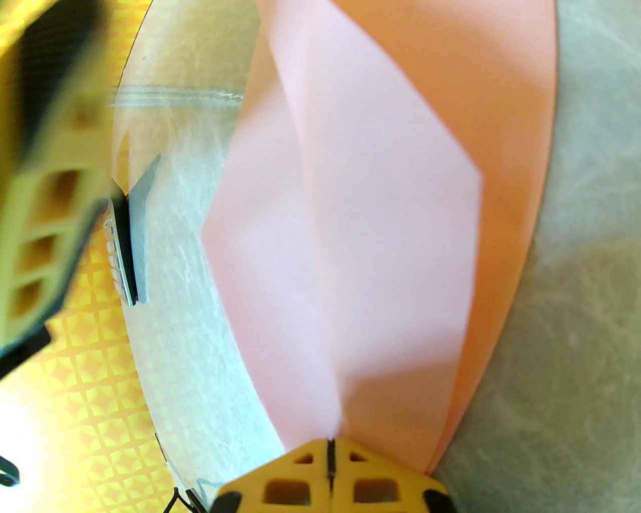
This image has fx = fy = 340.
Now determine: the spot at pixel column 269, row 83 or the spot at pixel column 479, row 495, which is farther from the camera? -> Looks like the spot at pixel column 269, row 83.
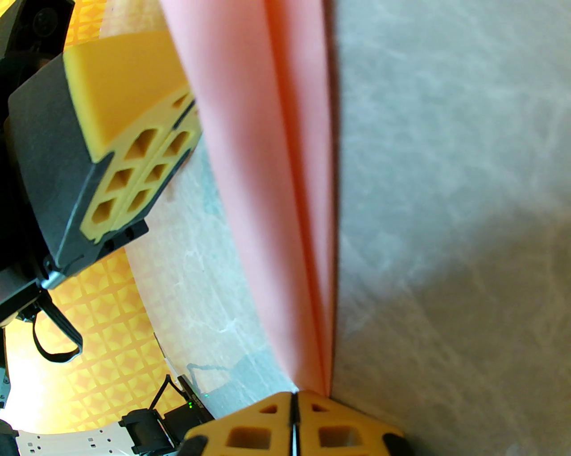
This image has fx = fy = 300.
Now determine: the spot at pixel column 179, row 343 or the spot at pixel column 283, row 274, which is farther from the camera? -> Looks like the spot at pixel column 179, row 343.
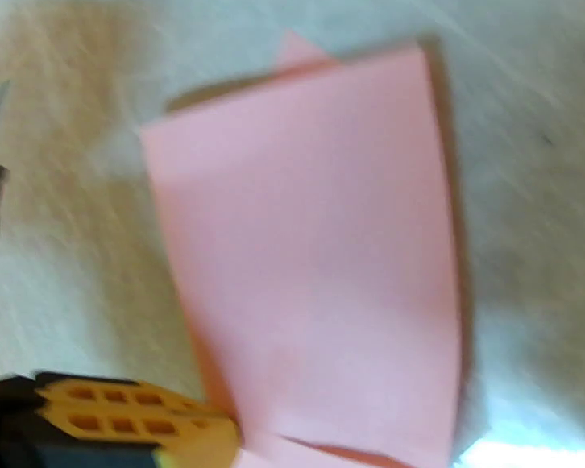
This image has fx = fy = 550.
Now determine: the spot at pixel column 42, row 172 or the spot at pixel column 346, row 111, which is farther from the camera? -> Looks like the spot at pixel column 42, row 172.
